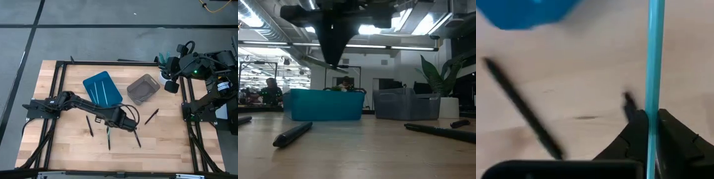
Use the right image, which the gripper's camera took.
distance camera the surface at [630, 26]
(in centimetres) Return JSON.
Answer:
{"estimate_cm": 19.0}
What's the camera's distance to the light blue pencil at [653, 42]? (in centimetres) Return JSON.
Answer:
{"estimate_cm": 8.7}
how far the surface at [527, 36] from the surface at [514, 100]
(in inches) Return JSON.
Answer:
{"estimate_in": 2.8}
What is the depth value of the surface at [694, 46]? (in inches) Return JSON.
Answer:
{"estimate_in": 7.0}
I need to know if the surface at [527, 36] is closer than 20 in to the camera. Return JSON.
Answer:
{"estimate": true}
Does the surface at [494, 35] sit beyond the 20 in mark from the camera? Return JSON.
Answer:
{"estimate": false}
